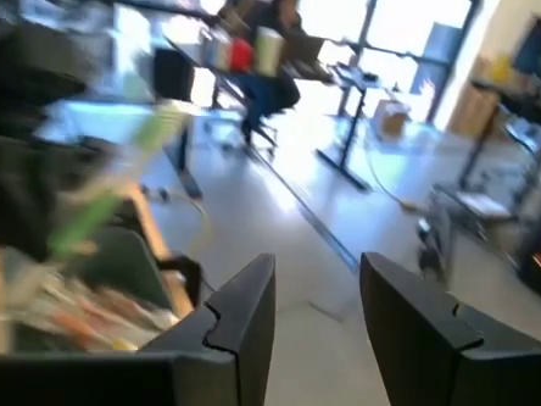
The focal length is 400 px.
Give me the range from the camera to the point at [531, 273].
=> It's 234 cm away.
Which is farther out, the point at [367, 150] or the point at [167, 156]?
=> The point at [367, 150] sits farther back.
What distance is the point at [477, 313] from the camera at?
=> Approximately 7 cm.
distance from camera to the point at [251, 64]?
=> The depth is 221 cm.
Give me the range from the camera to the point at [524, 78].
=> Approximately 249 cm.
Say how far the point at [267, 148] is from the point at [167, 156].
=> The distance is about 90 cm.
